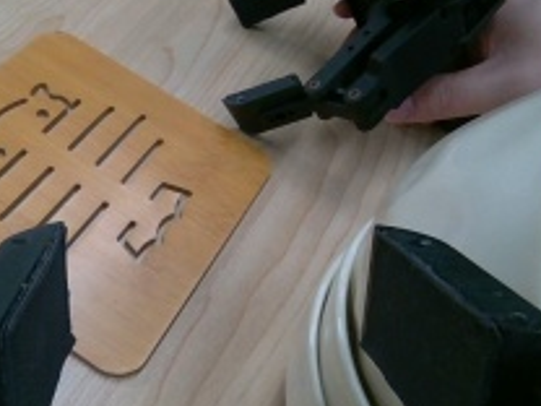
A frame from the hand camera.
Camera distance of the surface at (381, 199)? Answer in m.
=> 0.31 m
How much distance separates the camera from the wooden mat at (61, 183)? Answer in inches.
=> 9 in
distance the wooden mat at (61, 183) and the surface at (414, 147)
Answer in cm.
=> 20 cm
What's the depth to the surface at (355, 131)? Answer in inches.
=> 13 in
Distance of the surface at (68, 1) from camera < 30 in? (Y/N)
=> Y
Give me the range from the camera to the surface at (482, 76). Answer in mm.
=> 291 mm
